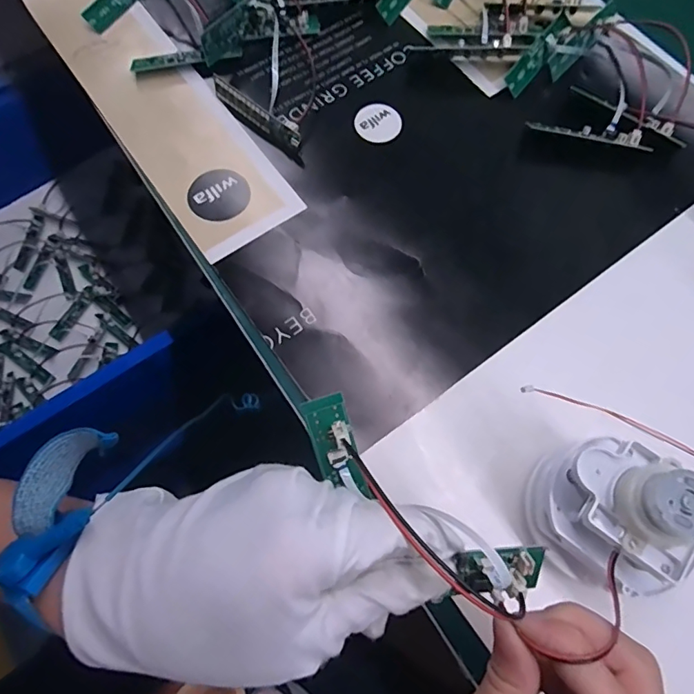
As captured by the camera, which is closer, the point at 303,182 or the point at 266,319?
the point at 266,319

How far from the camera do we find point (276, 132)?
13.15 inches

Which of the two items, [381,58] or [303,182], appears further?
[381,58]

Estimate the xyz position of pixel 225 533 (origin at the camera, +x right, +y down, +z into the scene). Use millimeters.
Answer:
(-39, 60, 154)

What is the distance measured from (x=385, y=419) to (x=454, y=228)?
0.139 meters

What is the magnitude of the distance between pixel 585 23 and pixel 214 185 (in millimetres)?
310

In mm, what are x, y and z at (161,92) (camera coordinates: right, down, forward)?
(-142, -194, 364)

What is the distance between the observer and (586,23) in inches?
14.44

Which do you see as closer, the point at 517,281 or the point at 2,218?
the point at 517,281

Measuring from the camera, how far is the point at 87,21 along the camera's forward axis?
369mm

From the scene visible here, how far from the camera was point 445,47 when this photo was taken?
1.168ft

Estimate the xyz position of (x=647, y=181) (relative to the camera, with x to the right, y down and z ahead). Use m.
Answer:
(0.209, -0.115, 0.332)

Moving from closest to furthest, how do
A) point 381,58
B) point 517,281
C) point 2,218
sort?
point 517,281
point 381,58
point 2,218

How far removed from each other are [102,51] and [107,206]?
37.1cm

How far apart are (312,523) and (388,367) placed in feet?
0.480

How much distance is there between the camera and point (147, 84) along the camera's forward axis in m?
0.362

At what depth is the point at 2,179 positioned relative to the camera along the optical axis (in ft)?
2.213

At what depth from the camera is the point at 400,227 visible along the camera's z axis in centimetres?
31.8

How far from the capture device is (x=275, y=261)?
30.6cm

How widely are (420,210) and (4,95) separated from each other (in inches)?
24.02

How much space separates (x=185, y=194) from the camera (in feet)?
1.076

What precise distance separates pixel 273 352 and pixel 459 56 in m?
0.267

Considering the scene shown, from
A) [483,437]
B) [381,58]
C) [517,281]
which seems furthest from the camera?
[381,58]
